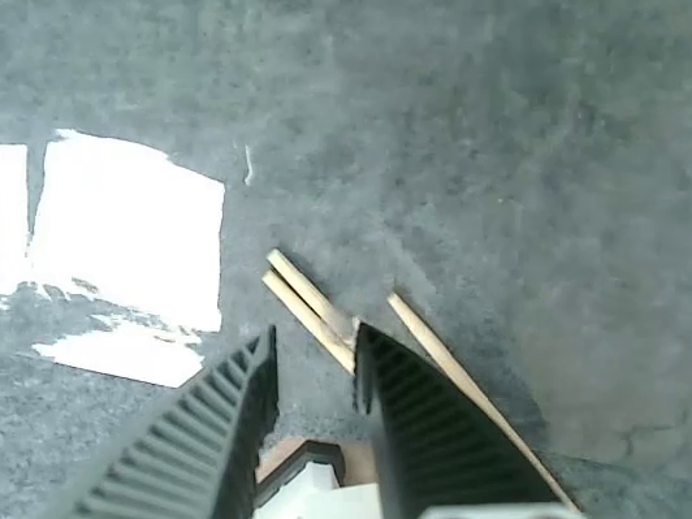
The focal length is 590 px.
<question>How far is pixel [314, 442] from me, looking through this camera?</question>
<answer>Approximately 0.229 m</answer>
<question>Give me the range from the camera to pixel [258, 307].</question>
<answer>Approximately 0.202 m</answer>
<question>Determine whether pixel [282, 390] or pixel [63, 228] is closer to the camera.</question>
<answer>Pixel [63, 228]</answer>
<question>Give me the range from the camera to pixel [562, 305].</question>
<answer>Approximately 0.208 m</answer>
